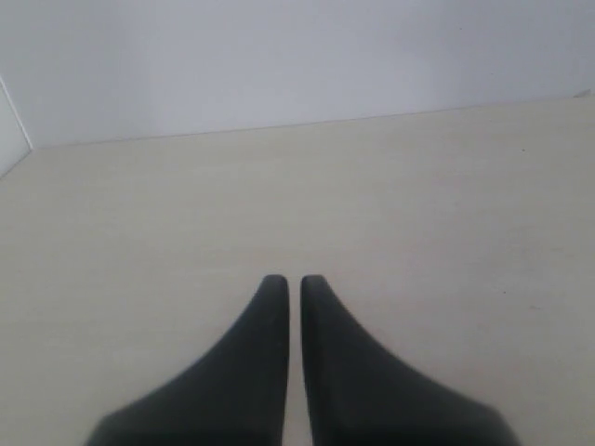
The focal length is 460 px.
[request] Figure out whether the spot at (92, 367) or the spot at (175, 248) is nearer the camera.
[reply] the spot at (92, 367)
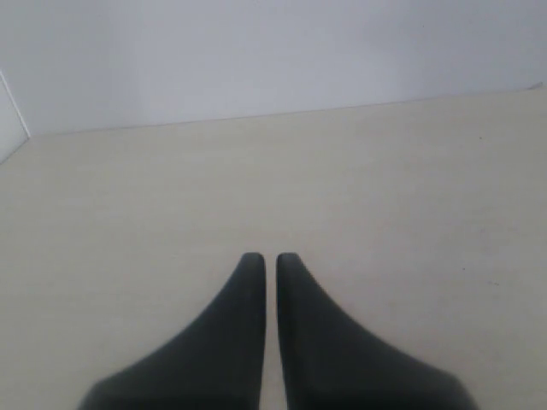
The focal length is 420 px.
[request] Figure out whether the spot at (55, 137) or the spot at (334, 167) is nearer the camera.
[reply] the spot at (334, 167)
